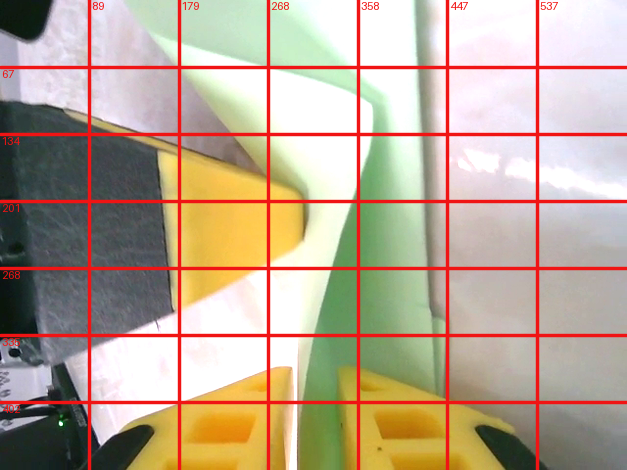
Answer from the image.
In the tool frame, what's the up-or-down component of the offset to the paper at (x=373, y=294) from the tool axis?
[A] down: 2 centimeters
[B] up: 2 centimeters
B
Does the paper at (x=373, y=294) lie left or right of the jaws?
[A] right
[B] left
A
